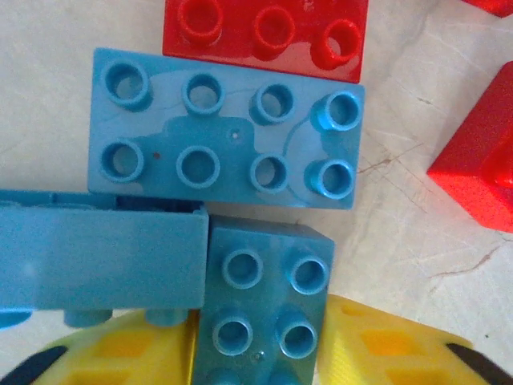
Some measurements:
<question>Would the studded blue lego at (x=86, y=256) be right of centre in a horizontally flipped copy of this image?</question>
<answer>yes</answer>
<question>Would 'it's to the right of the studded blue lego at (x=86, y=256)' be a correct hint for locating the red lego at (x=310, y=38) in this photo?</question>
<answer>yes</answer>
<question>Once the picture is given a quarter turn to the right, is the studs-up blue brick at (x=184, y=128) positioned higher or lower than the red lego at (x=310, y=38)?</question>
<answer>higher</answer>
